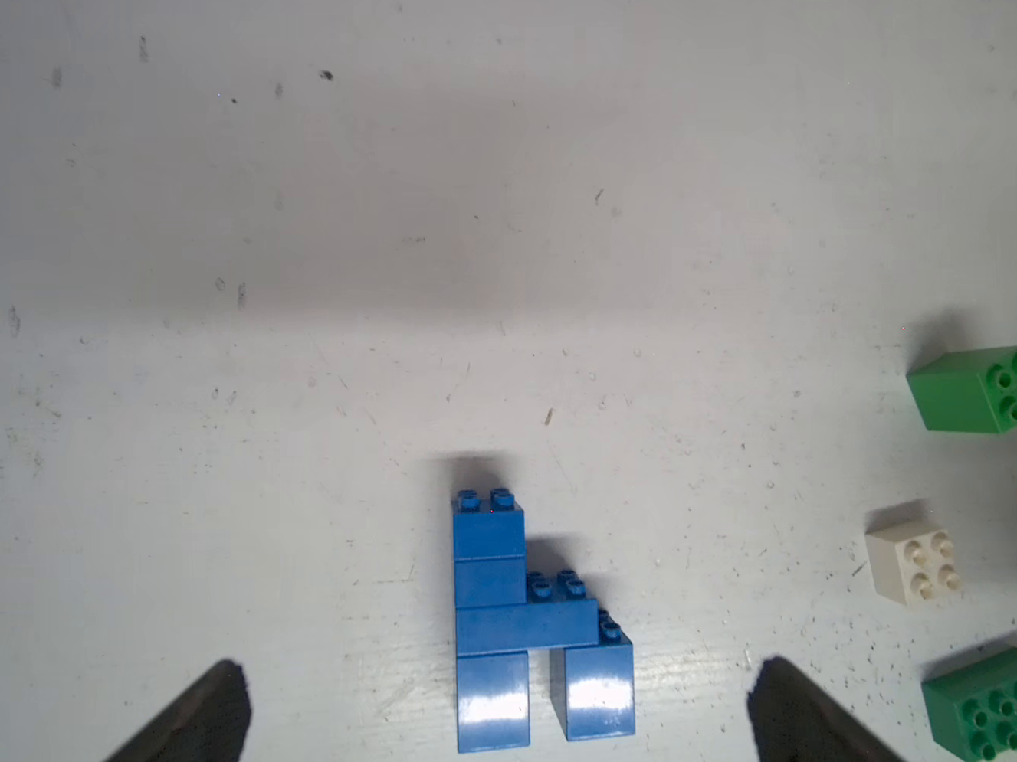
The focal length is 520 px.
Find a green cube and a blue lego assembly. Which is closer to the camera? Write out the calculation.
Green cube: pixel (978, 392), depth ≈ 25.4 cm
Blue lego assembly: pixel (589, 673), depth ≈ 22.8 cm
Compare the depths: 22.8 < 25.4
Closer to the camera: blue lego assembly
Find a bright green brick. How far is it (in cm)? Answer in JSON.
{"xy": [993, 704], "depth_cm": 26.7}
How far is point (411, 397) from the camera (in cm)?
25.4
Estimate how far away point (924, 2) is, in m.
0.298
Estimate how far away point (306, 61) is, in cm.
25.4
